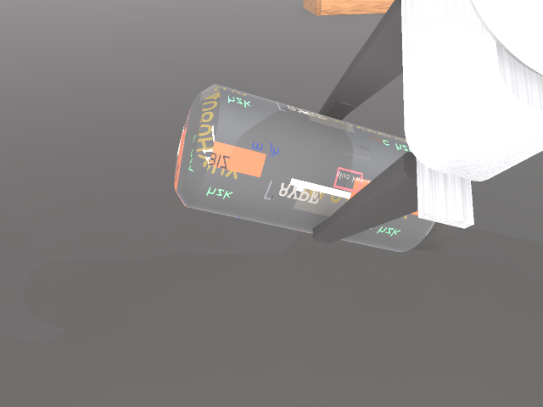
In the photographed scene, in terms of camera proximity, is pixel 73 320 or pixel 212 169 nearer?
pixel 212 169

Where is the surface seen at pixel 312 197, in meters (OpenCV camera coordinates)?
(0.019, -0.003, 0.269)

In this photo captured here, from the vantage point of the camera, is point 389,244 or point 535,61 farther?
point 389,244

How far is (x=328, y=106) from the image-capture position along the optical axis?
29.7 cm

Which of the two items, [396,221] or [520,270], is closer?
[396,221]

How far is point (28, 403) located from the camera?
279 mm

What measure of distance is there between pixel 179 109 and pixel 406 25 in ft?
1.80

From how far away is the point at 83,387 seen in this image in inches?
11.34

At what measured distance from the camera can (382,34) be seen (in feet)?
0.80

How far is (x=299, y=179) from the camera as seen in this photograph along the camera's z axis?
264 mm

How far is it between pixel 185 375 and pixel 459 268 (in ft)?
0.65

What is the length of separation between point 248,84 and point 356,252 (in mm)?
495

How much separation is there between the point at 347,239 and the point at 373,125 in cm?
38.7

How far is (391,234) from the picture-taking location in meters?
0.29

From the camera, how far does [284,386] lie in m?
0.29

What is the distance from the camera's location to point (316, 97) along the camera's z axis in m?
0.77

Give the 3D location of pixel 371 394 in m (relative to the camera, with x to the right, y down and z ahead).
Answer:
(0.049, 0.094, 0.281)
